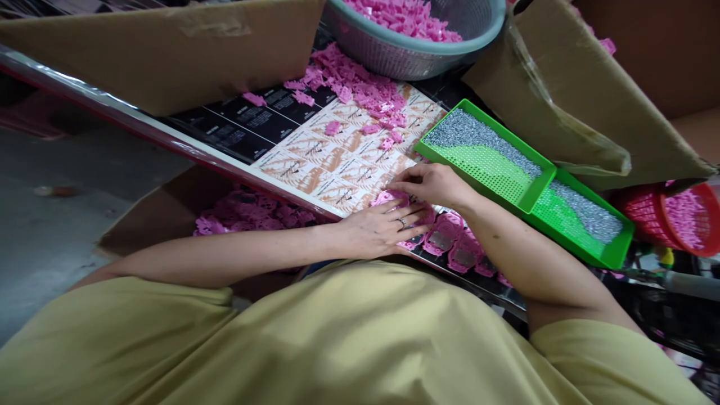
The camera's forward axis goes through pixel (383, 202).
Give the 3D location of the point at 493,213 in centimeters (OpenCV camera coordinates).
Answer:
(12.4, 1.7, 20.2)

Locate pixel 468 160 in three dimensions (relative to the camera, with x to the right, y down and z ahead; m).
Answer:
(0.149, -0.095, 0.316)

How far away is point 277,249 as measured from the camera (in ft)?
0.619

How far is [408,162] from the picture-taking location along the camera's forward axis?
296 mm

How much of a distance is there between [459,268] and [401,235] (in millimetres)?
132

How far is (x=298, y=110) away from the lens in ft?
0.868

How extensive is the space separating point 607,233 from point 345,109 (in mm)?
613

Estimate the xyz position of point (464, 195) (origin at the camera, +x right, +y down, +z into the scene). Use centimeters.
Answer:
(9.4, -0.9, 20.8)

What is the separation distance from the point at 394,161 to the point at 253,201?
21.63 inches

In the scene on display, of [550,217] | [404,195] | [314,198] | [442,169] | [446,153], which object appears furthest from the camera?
[550,217]

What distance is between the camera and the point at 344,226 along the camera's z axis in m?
0.216

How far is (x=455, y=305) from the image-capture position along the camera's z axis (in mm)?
195

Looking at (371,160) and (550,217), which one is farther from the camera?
(550,217)

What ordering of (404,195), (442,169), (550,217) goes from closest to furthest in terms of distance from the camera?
(442,169), (404,195), (550,217)

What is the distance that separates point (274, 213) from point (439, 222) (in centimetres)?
56.6

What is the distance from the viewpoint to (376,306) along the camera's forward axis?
0.174 meters

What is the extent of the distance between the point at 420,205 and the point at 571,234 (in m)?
0.344

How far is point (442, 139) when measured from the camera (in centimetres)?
30.2

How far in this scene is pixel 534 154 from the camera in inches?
13.11

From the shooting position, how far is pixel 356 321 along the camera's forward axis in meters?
0.155

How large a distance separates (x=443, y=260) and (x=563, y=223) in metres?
0.281

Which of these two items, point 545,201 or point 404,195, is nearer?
point 404,195

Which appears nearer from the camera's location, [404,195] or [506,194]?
[404,195]
